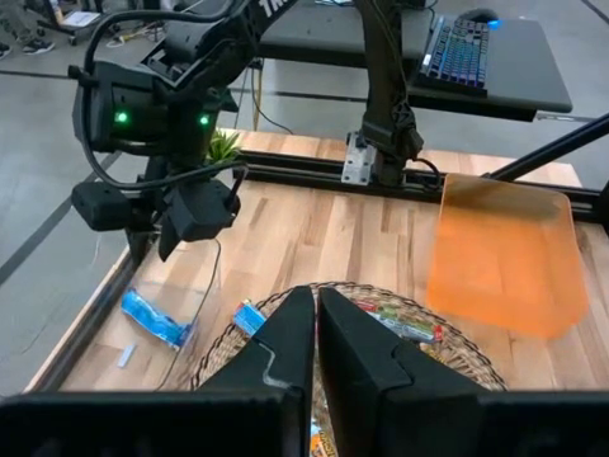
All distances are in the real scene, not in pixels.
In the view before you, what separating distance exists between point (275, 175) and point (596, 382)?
1.849 feet

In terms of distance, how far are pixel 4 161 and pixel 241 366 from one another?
2.96 meters

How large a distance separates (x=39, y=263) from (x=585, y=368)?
2.00m

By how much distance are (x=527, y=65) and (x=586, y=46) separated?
3174 mm

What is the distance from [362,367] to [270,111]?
2810mm

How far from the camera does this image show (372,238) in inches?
26.81

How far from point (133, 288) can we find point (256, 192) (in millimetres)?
293

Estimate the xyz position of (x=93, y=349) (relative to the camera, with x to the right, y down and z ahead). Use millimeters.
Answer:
(-273, 157, 510)

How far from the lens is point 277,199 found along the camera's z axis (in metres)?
0.75

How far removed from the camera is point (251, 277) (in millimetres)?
612

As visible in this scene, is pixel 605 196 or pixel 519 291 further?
pixel 605 196

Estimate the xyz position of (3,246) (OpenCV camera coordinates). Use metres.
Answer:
(-1.440, 0.088, 1.855)

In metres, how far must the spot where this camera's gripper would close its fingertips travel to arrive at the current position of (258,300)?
0.48

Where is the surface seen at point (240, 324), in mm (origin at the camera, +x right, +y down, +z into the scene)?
(-84, 125, 531)

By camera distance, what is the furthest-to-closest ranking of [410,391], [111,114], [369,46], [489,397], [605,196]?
[605,196]
[369,46]
[111,114]
[410,391]
[489,397]

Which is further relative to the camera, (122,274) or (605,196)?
(605,196)

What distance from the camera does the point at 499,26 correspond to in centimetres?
123.2

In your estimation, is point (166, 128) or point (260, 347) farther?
point (166, 128)

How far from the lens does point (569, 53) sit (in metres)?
3.35

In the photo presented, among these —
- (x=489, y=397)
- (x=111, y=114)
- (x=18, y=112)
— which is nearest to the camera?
(x=489, y=397)

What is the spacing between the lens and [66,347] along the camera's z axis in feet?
1.63

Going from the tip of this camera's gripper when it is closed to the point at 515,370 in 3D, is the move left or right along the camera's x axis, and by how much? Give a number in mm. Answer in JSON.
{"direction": "right", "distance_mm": 254}

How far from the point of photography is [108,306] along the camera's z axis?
1.819 ft

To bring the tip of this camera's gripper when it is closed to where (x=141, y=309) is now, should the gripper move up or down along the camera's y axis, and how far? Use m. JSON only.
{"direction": "down", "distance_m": 0.087}

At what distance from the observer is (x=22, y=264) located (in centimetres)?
178.0

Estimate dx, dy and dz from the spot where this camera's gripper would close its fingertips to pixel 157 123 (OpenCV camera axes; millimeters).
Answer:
(-136, -115, 255)

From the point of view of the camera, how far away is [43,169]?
2308 mm
